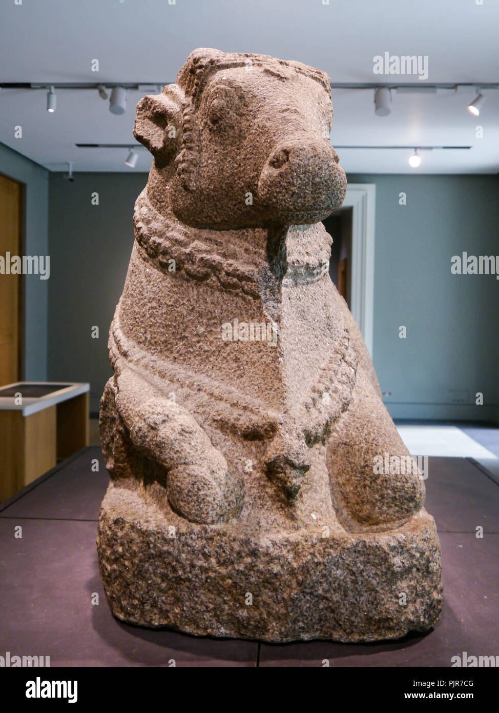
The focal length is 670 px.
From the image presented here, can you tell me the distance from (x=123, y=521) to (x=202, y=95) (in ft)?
3.79

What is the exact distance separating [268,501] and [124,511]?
0.38 metres

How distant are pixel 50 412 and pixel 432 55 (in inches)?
116

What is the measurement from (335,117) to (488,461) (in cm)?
263

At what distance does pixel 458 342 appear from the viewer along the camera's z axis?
6270mm

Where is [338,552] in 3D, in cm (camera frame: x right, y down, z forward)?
(22, 48, 165)

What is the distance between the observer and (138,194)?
20.4 feet

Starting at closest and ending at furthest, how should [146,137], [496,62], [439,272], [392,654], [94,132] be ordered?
1. [392,654]
2. [146,137]
3. [496,62]
4. [94,132]
5. [439,272]

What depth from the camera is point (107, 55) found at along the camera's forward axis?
12.2ft

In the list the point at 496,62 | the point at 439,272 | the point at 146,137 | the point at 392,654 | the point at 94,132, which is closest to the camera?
the point at 392,654

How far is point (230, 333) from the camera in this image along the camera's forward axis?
1.85 m

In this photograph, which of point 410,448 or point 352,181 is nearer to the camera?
point 410,448

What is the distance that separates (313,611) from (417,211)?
5108 mm

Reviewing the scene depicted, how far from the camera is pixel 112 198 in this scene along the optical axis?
629 cm

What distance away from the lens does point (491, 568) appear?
7.05ft

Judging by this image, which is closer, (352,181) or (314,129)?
(314,129)

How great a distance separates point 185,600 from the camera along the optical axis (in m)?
1.69

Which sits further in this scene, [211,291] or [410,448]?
[410,448]

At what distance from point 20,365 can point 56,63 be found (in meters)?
2.92

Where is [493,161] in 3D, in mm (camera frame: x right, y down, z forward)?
(2086, -1665, 5734)

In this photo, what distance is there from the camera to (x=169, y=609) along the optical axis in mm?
1705

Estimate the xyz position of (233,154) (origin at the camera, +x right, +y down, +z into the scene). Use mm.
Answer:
(-41, -536, 1781)

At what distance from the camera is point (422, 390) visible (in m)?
6.30
